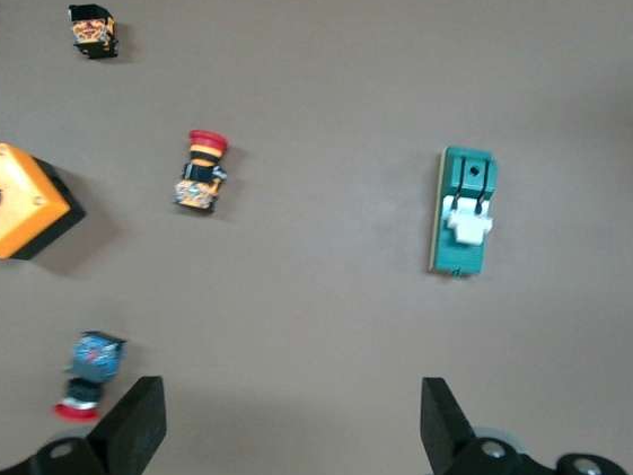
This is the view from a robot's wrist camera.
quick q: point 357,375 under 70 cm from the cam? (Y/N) Y
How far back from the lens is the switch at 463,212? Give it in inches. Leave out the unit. 15.5
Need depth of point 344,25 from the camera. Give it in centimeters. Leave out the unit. 46.2
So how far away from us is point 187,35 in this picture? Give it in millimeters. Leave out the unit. 468
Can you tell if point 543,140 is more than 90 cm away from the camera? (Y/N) N
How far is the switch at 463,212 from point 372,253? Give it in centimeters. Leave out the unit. 9.4
